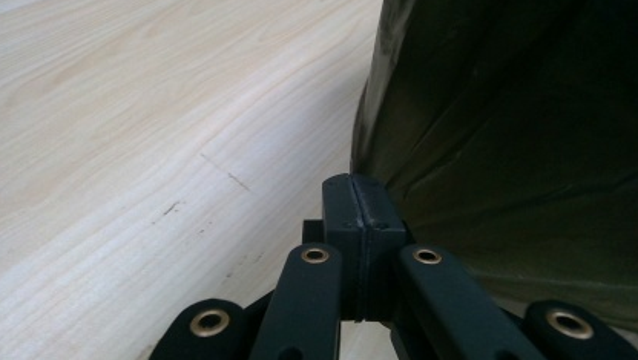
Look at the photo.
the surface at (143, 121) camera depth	243 millimetres
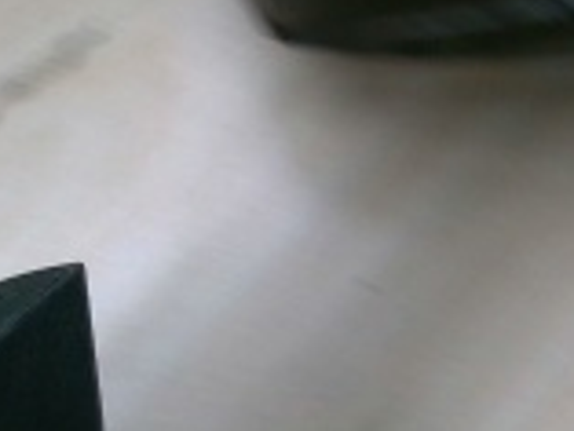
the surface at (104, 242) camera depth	155 millimetres
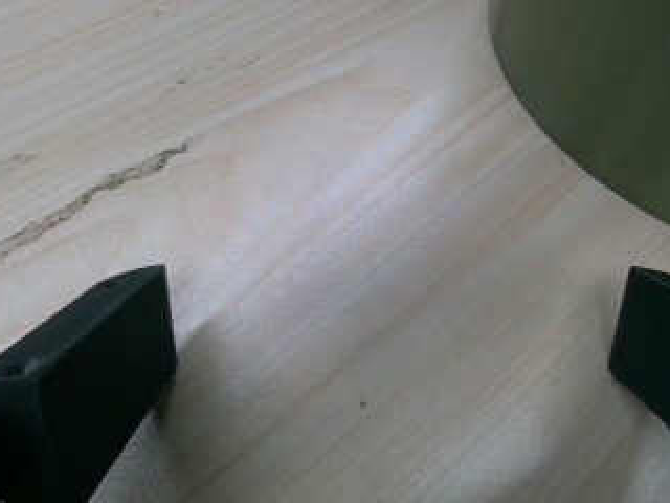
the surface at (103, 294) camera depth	73 millimetres
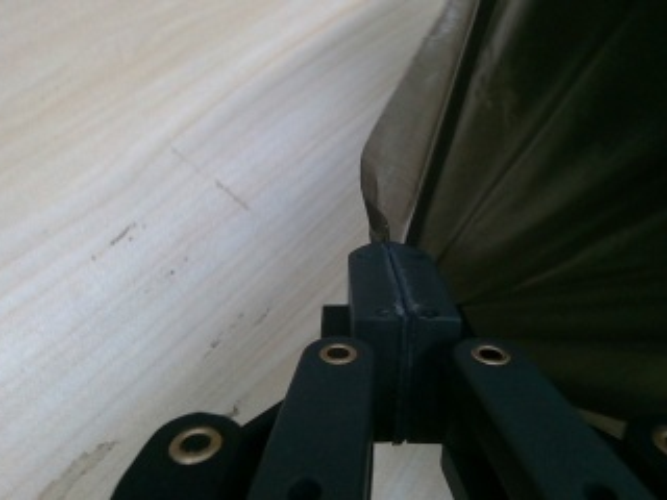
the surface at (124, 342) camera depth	165 millimetres
